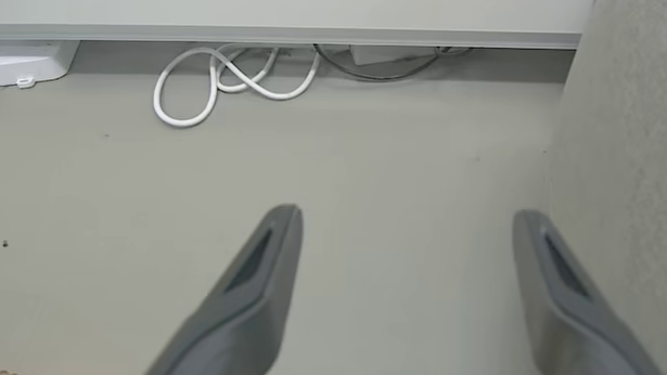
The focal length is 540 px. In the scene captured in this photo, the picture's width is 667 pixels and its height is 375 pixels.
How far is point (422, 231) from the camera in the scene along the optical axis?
50.8cm

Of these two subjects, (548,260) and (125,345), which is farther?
(125,345)

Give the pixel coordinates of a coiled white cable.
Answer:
(231, 80)

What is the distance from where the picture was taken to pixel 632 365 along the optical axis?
0.066 meters

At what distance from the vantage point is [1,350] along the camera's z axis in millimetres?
465

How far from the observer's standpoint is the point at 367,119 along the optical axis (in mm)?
633

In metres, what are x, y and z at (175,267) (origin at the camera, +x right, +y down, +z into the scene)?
(-0.143, 0.074, 0.509)

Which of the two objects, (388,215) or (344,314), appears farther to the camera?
(388,215)

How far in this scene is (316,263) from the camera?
19.44 inches

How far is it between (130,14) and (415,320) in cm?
48.8

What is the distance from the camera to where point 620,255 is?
19.9cm

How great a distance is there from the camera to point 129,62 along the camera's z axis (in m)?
0.764

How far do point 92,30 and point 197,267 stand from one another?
355 mm

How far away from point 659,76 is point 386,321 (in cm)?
31.0

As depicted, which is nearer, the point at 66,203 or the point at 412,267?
the point at 412,267

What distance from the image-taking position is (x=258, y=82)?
69.9 centimetres

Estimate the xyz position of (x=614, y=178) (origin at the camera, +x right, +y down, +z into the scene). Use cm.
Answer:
(12.3, -0.4, 21.9)

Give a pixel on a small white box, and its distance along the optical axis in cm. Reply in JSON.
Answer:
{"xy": [31, 62], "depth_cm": 73.4}

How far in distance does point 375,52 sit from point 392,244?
0.291 metres
